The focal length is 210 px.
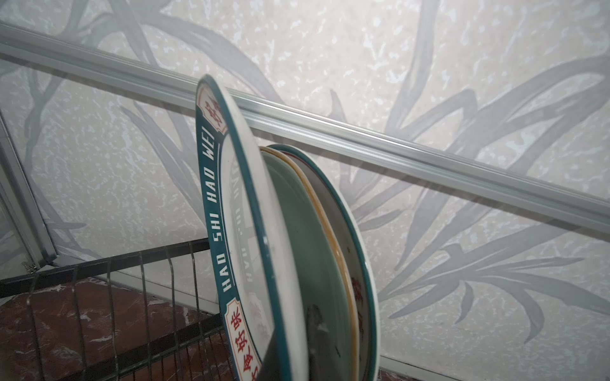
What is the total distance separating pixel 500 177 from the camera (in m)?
0.238

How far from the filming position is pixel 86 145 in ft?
1.138

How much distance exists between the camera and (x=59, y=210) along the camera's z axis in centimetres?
41.9

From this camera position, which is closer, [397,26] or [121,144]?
[397,26]

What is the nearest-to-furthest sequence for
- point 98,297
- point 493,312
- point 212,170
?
1. point 212,170
2. point 493,312
3. point 98,297

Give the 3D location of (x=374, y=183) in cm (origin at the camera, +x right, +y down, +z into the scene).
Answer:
(11.0, -1.0, 30.7)

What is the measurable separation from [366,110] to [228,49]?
181 mm

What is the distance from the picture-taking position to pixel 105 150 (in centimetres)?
34.6

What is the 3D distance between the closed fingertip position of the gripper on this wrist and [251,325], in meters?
0.108

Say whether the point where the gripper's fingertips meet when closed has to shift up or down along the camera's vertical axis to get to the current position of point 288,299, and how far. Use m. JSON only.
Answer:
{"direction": "up", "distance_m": 0.022}

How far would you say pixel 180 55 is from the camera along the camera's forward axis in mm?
269

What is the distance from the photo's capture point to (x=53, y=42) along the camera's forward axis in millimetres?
248

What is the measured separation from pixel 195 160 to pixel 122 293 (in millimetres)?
312

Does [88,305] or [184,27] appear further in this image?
[88,305]

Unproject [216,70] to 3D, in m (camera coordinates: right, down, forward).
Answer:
(-0.103, -0.143, 0.271)

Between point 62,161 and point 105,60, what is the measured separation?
0.767 ft

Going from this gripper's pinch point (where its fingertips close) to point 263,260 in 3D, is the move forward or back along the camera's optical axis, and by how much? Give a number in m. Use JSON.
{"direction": "back", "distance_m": 0.032}

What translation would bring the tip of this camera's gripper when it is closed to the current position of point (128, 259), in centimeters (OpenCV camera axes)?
(-17.3, 1.4, 12.2)

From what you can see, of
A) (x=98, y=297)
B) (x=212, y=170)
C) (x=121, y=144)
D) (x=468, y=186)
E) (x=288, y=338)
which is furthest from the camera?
(x=98, y=297)

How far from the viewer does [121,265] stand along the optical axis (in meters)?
0.215

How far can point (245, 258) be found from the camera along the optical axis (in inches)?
7.81

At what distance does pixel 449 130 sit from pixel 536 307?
33.9 centimetres

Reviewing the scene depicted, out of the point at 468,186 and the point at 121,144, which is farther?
the point at 121,144

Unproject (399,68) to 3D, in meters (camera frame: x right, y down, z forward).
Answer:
(0.116, -0.130, 0.242)

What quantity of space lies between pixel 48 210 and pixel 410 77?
666mm

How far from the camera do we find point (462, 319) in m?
0.392

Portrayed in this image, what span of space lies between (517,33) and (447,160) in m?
0.129
